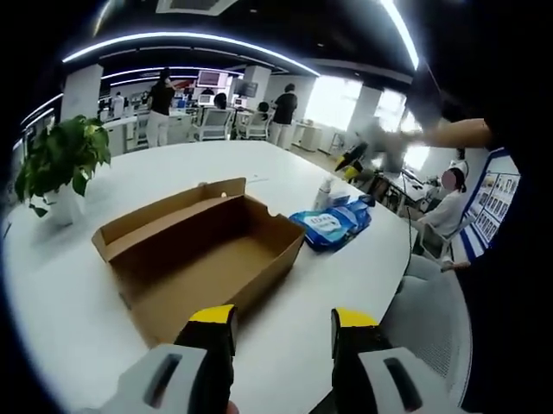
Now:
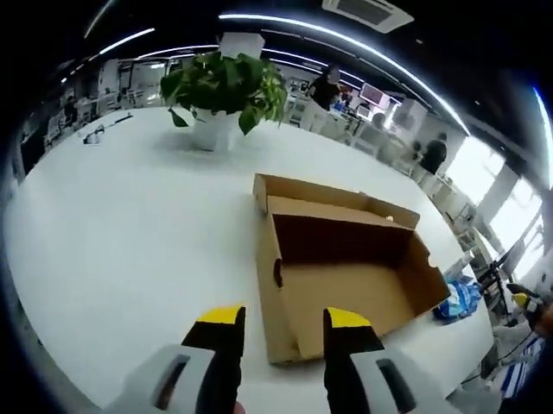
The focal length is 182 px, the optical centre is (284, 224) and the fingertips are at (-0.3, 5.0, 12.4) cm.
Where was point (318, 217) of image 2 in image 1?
[145, 238]
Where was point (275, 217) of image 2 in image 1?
[111, 262]
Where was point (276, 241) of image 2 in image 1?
[115, 280]
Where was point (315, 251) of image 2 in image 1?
[166, 262]
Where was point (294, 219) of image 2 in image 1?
[130, 251]
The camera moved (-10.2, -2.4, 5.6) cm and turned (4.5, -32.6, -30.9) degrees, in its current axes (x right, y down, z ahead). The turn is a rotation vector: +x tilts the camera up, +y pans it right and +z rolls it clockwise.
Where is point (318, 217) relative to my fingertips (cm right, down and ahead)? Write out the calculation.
In image 1: (145, 238)
Lens distortion: too large to triangulate
Estimated depth ≈ 23.0 cm
Right of the camera = (x - centre x) × depth / focal length = (318 - 284) × 23.0 / 182 = 4.3 cm
Down from the camera = (y - centre y) × depth / focal length = (217 - 224) × 23.0 / 182 = -0.9 cm
From the fingertips = (right, down, depth) - fingertips = (4.3, -0.9, 23.0) - (-0.3, 5.0, 12.4) = (4.6, -5.9, 10.6) cm
Between the fingers? no
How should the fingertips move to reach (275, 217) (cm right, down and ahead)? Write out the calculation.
In image 1: (111, 262)
Lens distortion: too large to triangulate
Estimated depth ≈ 21.5 cm
Right of the camera = (x - centre x) × depth / focal length = (275 - 284) × 21.5 / 182 = -1.1 cm
Down from the camera = (y - centre y) × depth / focal length = (217 - 224) × 21.5 / 182 = -0.8 cm
From the fingertips = (right, down, depth) - fingertips = (-1.1, -0.8, 21.5) - (-0.3, 5.0, 12.4) = (-0.8, -5.8, 9.1) cm
Between the fingers? no
